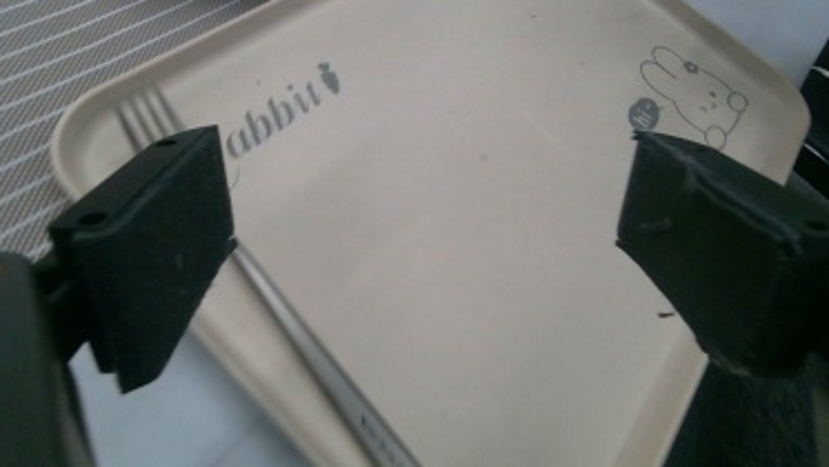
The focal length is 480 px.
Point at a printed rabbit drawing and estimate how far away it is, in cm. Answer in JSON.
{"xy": [710, 105], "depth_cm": 31.4}
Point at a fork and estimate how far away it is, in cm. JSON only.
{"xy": [150, 118], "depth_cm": 21.1}
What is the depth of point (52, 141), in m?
0.18
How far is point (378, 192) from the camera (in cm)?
22.3
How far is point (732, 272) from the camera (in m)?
0.07
